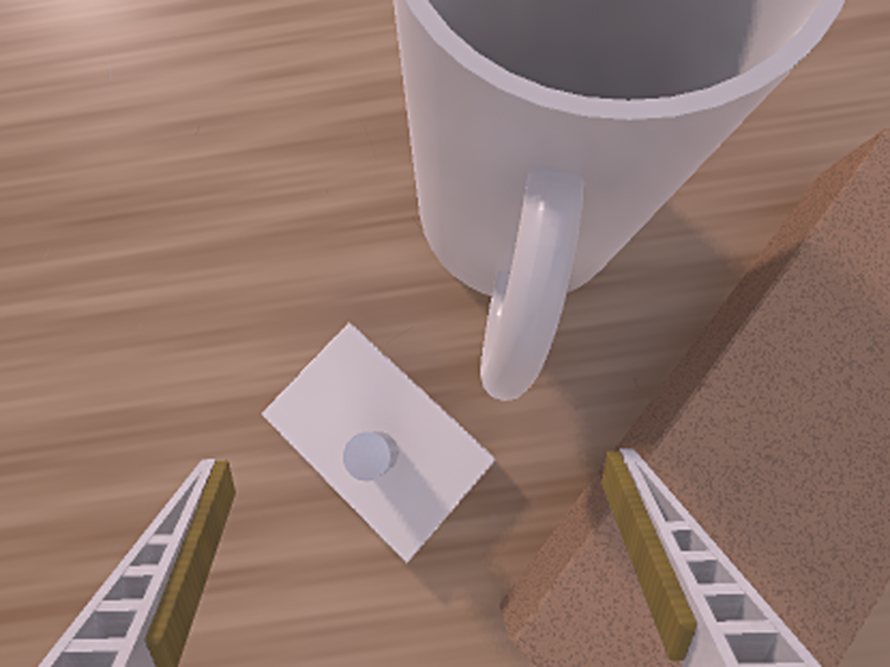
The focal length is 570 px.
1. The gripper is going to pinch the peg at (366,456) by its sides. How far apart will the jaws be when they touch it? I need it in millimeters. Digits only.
12
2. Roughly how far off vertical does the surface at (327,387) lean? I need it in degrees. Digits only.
90
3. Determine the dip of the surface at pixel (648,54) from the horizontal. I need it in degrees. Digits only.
90
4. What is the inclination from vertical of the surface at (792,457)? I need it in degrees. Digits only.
90
